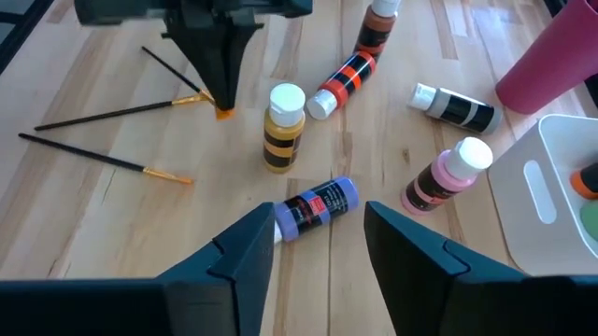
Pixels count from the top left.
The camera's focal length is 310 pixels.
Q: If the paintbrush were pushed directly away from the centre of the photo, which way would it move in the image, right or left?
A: left
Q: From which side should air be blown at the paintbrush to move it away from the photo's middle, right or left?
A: right
